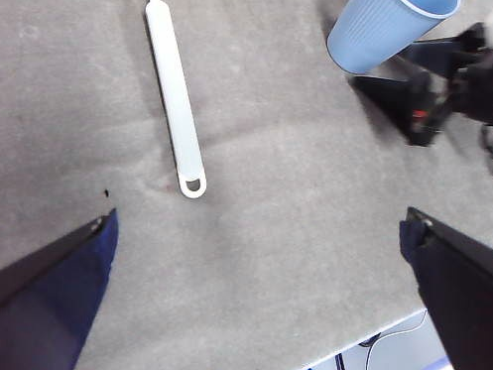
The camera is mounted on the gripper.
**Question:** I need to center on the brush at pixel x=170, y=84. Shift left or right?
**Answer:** Left

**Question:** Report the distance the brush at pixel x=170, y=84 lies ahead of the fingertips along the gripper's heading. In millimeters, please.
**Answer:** Around 227 millimeters

